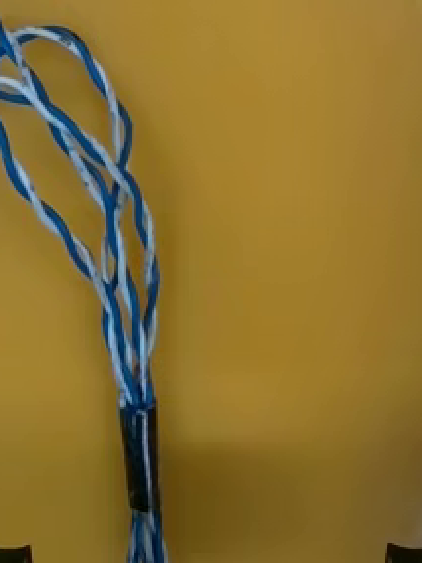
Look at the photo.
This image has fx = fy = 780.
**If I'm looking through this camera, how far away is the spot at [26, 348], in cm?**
12.9 centimeters

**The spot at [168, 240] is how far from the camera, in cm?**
12.2 centimeters

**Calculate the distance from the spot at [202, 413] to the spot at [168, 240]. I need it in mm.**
31 millimeters

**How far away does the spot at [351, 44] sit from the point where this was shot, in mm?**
112 millimeters

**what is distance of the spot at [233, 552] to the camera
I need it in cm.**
14.4 centimeters

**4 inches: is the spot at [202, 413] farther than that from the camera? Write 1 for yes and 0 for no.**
1

